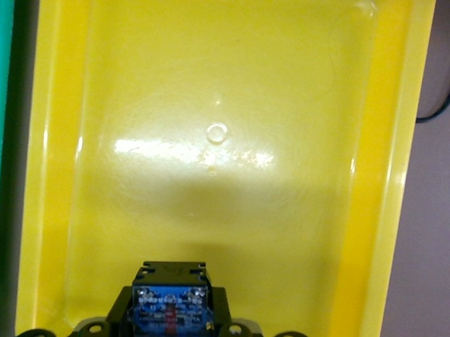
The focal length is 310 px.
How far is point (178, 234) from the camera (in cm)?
24.7
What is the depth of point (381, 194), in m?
0.22
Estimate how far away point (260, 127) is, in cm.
24.1
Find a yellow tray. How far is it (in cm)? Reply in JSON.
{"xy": [234, 135], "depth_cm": 24.2}
